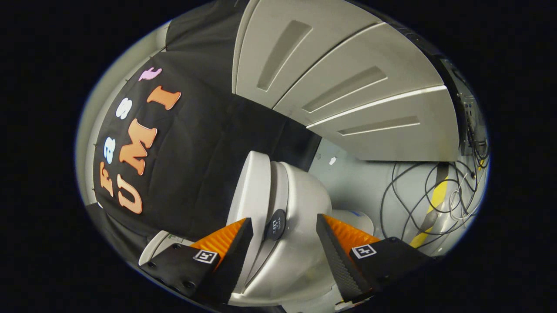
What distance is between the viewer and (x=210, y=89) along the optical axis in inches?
30.61

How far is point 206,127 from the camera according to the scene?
2.570 feet

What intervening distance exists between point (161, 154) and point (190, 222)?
1.825 ft

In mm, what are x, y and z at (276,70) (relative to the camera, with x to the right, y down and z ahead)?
(-13, -208, 225)

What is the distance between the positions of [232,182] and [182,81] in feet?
3.124

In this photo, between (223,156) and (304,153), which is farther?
(304,153)

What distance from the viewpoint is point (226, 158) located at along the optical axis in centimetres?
83.1

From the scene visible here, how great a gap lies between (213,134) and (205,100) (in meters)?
0.291

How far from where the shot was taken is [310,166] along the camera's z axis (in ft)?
3.107

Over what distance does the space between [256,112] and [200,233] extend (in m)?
1.070

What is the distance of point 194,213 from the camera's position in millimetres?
761

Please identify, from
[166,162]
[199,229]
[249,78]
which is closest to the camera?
[249,78]

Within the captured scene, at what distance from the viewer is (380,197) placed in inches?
15.60

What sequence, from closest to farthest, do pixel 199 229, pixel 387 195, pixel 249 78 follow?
pixel 249 78 → pixel 387 195 → pixel 199 229

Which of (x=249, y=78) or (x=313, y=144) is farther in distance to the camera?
(x=313, y=144)

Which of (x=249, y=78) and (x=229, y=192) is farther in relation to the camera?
(x=229, y=192)

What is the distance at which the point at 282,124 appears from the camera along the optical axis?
3.137ft

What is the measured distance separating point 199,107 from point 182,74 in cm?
43.6

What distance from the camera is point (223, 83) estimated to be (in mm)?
802

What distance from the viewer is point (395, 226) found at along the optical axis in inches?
11.13

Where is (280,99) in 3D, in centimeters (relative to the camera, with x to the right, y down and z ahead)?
(-0.7, -18.6, 33.5)

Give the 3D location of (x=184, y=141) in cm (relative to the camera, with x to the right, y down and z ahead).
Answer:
(-61.8, -14.9, 73.1)

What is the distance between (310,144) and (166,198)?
1.121m
